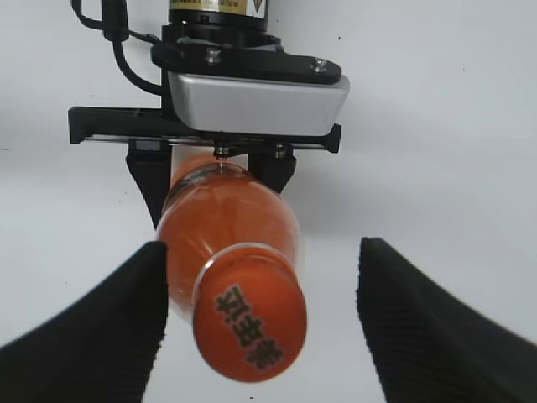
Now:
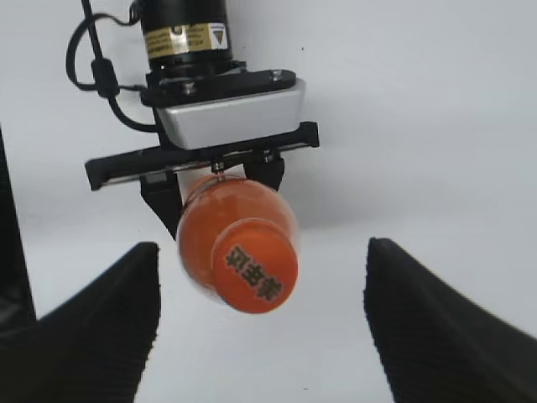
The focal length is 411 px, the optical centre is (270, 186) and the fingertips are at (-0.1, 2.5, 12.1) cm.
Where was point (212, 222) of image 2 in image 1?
[205, 224]
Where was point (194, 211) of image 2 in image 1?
[186, 205]
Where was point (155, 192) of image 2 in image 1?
[143, 163]
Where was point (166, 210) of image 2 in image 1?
[152, 188]
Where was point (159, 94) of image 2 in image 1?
[175, 55]
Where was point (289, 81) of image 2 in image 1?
[333, 76]
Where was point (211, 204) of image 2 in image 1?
[207, 201]
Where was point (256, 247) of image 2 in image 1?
[259, 294]
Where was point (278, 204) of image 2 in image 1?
[285, 217]
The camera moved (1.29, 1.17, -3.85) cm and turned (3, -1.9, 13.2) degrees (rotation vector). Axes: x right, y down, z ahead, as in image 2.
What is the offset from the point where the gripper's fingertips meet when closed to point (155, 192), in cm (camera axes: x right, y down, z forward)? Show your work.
In image 1: (143, 163)
Lens distortion: small
With the camera's turn undone = (143, 163) rotated by (-3, 1.9, -13.2) degrees = (158, 212)
Disparity in y = 212 − 192 = 20 px
Pixels from centre = 212 − 186 = 26 px
Depth = (focal length × move down − pixels from centre × move ahead) / disparity = (411 × 1.17 − 26 × (-3.85)) / 20 = (480.87 − (-100.1)) / 20 = 580.97 / 20 = 29.0 cm
Right of the camera = (x − centre x) × depth / focal length = (155 − 270) × 29.0 / 411 = -8.1 cm
Down from the camera = (y − centre y) × depth / focal length = (192 − 186) × 29.0 / 411 = 0.4 cm
From the fingertips = (right, down, depth) − fingertips = (-8.1, 0.4, 29.0) − (-0.1, 2.5, 12.1) = (-8.0, -2.1, 16.9) cm
Between the fingers? no
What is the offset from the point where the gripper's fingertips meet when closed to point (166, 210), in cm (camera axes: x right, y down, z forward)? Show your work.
In image 1: (152, 188)
Lens distortion: small
With the camera's turn undone = (152, 188) rotated by (-3, 1.9, -13.2) degrees = (172, 234)
Disparity in y = 234 − 210 = 24 px
Pixels from centre = 234 − 186 = 48 px
Depth = (focal length × move down − pixels from centre × move ahead) / disparity = (411 × 1.17 − 48 × (-3.85)) / 24 = (480.87 − (-184.8)) / 24 = 665.67 / 24 = 27.7 cm
Right of the camera = (x − centre x) × depth / focal length = (166 − 270) × 27.7 / 411 = -7.0 cm
Down from the camera = (y − centre y) × depth / focal length = (210 − 186) × 27.7 / 411 = 1.6 cm
From the fingertips = (right, down, depth) − fingertips = (-7.0, 1.6, 27.7) − (-0.1, 2.5, 12.1) = (-6.9, -0.9, 15.6) cm
Between the fingers? no
